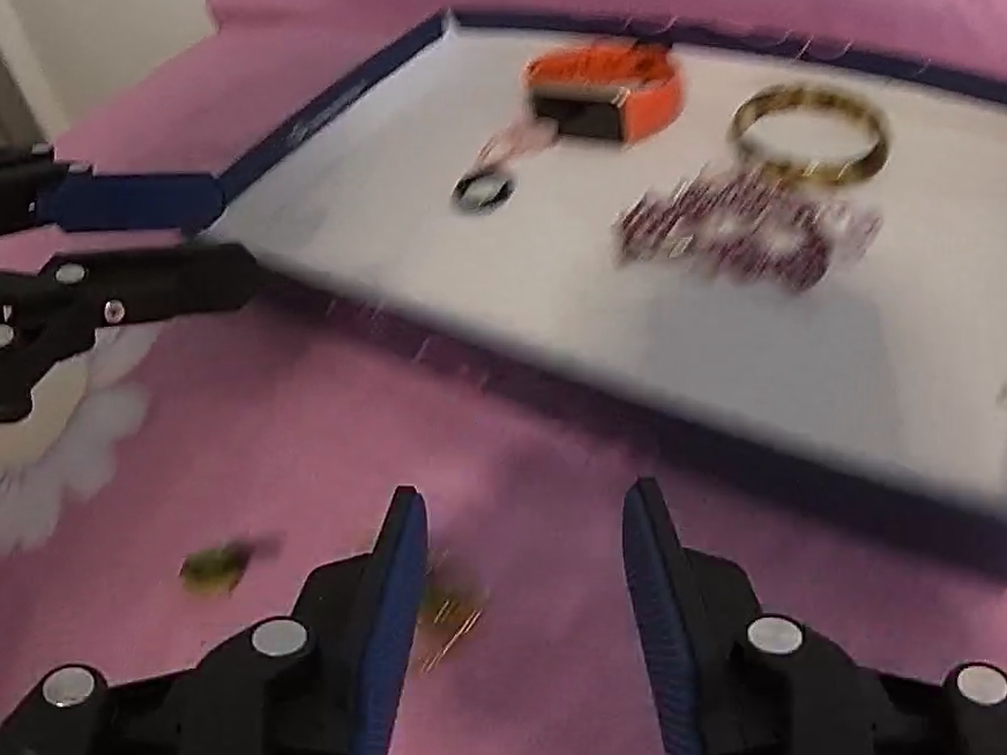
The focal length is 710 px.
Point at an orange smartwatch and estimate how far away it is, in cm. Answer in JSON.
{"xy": [602, 92], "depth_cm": 25.7}
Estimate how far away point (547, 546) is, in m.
0.165
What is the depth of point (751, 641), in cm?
7.3
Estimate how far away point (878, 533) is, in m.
0.139
